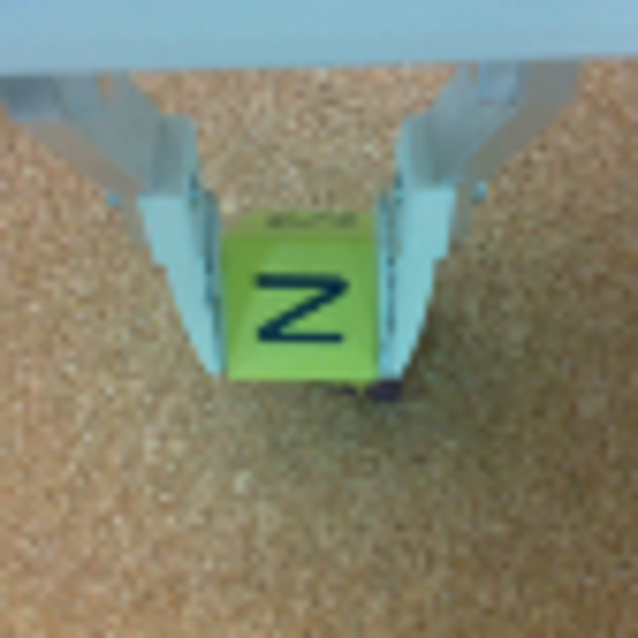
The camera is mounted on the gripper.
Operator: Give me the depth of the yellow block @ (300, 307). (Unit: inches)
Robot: 6.9 inches.
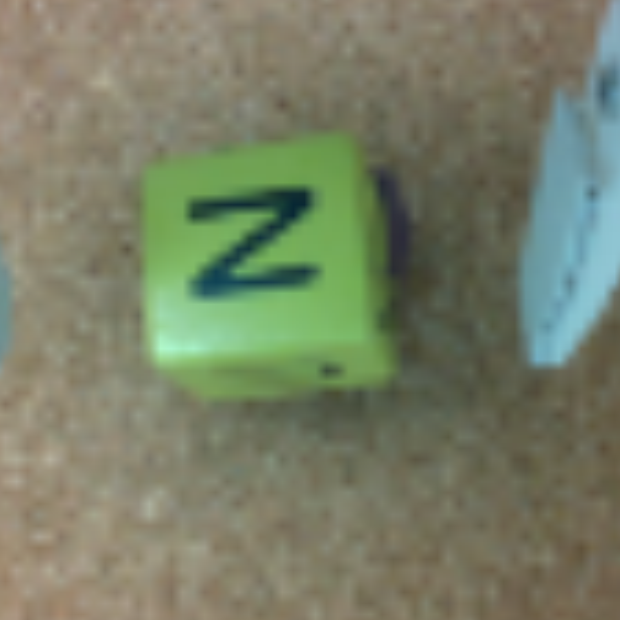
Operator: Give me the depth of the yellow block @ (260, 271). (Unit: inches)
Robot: 7.1 inches.
